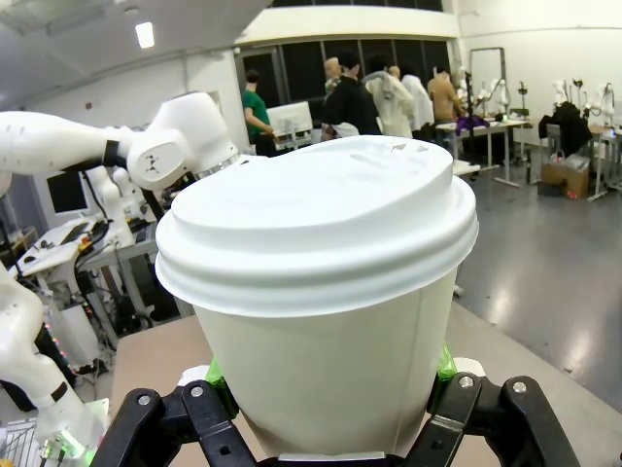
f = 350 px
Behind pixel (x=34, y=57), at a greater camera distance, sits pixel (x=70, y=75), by 4.9 feet.
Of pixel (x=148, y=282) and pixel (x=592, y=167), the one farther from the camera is pixel (x=592, y=167).
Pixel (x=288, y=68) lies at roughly 19.6 feet from the camera.
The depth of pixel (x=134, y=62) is 16.5 feet.
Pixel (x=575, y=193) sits 11.3 feet from the camera.
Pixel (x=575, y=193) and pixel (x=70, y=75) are 23.6 feet apart.
